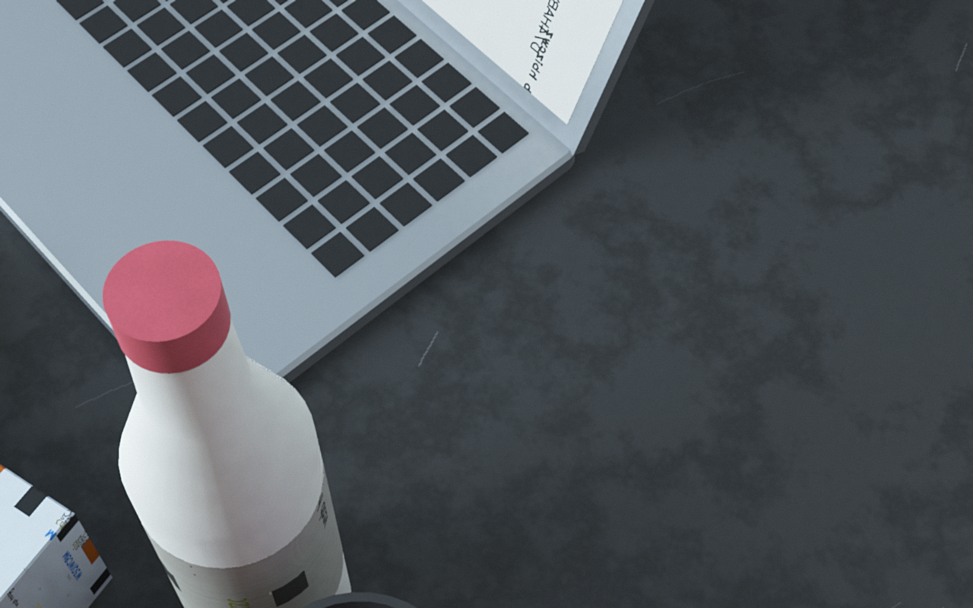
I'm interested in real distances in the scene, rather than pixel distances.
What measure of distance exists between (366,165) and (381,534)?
16.8 cm

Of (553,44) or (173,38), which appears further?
(173,38)

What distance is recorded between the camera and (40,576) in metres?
0.545

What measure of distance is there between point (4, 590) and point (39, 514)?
0.029 m

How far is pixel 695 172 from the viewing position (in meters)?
0.695

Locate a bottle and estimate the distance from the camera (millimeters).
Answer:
(217, 444), 437 millimeters

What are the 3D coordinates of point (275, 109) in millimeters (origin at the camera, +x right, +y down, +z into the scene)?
(-95, -87, 699)

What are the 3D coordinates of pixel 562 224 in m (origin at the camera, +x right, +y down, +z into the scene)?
(0.033, -0.035, 0.681)

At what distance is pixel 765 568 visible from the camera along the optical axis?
23.63 inches

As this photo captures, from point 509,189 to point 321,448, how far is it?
0.141m

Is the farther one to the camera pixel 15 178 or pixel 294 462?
pixel 15 178

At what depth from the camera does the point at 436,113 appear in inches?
27.45

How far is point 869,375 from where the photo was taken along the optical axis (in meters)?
0.643

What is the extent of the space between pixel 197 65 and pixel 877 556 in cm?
36.6

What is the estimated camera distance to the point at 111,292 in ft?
1.295

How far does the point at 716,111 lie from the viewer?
71.2 centimetres

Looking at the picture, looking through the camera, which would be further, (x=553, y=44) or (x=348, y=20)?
(x=348, y=20)

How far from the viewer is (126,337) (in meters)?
0.390
